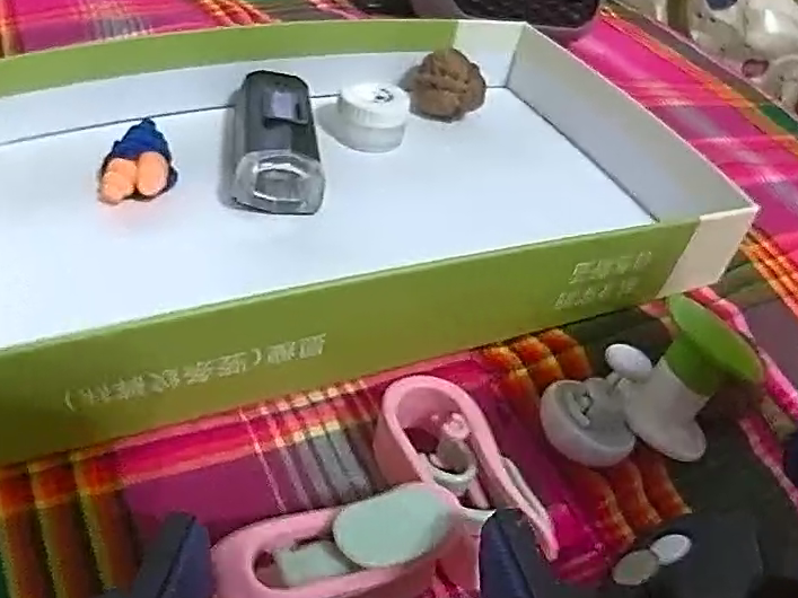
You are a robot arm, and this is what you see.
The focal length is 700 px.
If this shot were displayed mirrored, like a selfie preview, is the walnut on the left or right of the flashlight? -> left
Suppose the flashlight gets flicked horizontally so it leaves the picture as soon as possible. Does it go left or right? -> left
